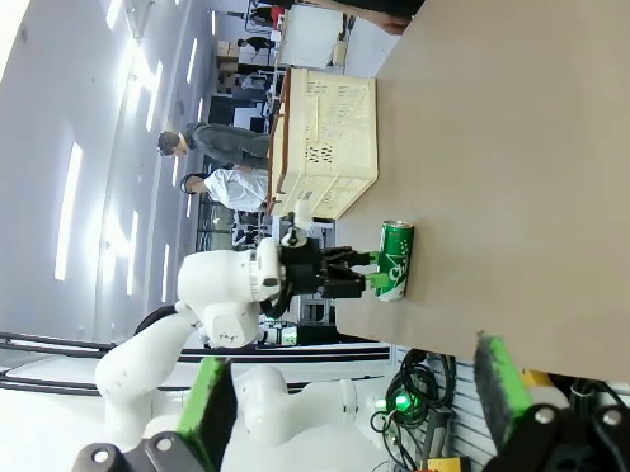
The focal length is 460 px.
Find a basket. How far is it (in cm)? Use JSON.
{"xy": [324, 166], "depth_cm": 93.1}
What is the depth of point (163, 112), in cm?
536.8
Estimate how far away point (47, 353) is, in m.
1.540
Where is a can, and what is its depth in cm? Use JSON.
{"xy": [398, 232], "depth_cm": 76.2}
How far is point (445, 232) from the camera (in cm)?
65.0
